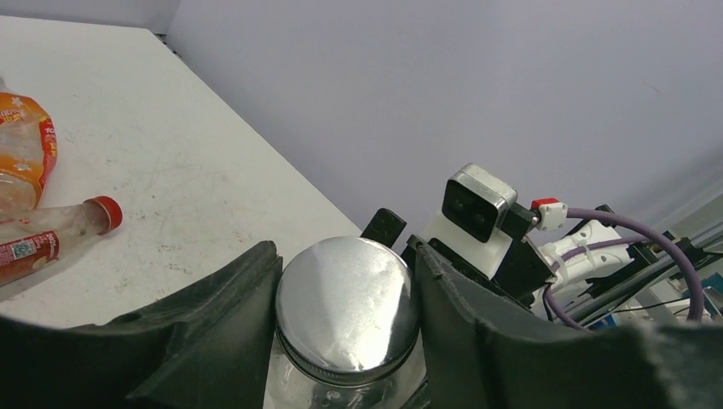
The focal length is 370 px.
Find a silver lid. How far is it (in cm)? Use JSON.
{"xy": [347, 308], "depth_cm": 12.1}
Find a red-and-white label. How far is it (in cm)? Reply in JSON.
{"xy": [31, 251], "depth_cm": 31.5}
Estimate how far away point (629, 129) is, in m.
0.65
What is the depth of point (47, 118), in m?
0.41
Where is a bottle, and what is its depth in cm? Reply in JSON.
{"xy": [43, 233], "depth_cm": 32.7}
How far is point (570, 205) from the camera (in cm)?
72.2
